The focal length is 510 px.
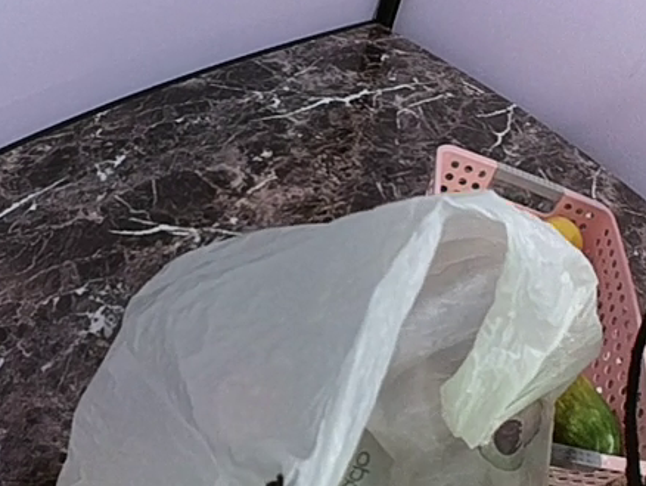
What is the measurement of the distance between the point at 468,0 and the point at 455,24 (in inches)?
2.15

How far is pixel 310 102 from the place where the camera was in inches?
24.86

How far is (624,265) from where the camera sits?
428 mm

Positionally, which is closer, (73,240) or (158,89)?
(73,240)

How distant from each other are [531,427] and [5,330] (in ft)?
1.272

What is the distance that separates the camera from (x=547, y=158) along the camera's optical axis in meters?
0.683

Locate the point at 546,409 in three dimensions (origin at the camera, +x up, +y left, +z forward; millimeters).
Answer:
(-109, -148, 300)

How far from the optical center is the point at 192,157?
1.683 ft

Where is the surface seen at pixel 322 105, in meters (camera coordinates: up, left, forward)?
(0.175, 0.000, 0.634)

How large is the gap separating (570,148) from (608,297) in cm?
37.2

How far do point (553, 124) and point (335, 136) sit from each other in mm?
465

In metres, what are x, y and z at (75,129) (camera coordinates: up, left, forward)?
(0.126, 0.272, 0.503)

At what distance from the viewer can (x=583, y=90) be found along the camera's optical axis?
2.478 ft

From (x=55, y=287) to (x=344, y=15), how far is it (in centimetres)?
69.1

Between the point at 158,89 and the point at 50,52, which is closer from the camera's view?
the point at 50,52

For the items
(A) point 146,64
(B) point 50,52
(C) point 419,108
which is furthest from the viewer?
(C) point 419,108

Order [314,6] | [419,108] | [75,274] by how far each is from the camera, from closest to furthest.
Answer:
1. [75,274]
2. [419,108]
3. [314,6]

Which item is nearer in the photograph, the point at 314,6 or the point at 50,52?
the point at 50,52

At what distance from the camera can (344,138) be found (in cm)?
59.5

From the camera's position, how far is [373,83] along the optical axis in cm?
70.2

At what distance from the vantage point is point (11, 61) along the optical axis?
42.5 centimetres

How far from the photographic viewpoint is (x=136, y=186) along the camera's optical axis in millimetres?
466

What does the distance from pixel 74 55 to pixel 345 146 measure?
32.9 centimetres
